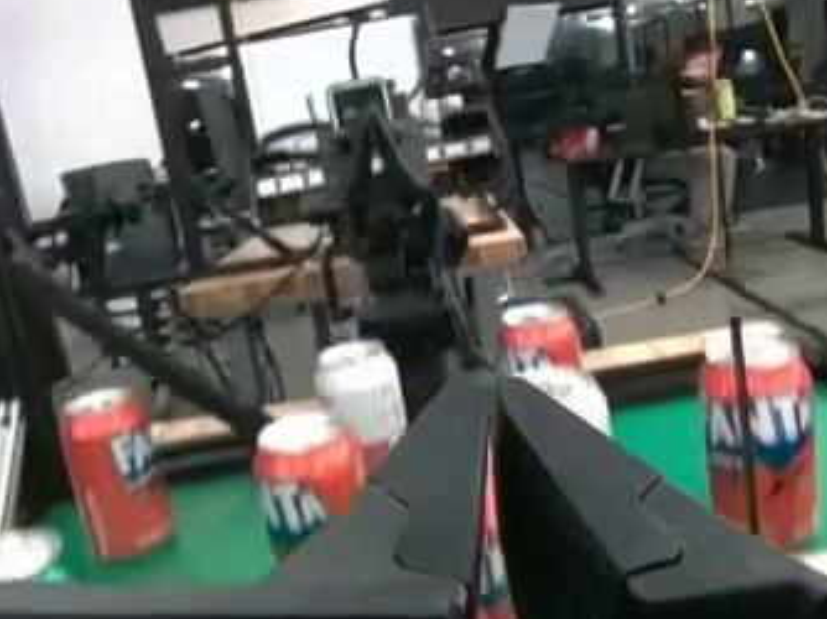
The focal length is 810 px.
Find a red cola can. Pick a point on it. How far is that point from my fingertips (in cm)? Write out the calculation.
Where the fingertips would meet: at (501, 420), depth: about 10.9 cm
Red cola can: at (541, 335), depth: about 46.2 cm
Ahead = object depth - fingertip depth = 46.2 - 10.9 = 35.3 cm
Right of the fingertips: about 5.7 cm
Down from the fingertips: about 1.2 cm
Distance = sqrt(ahead^2 + right^2 + down^2) = sqrt(35.3^2 + 5.7^2 + 1.2^2) = 35.8 cm
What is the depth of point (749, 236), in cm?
343.7
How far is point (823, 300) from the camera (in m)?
2.613
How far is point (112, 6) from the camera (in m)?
2.124
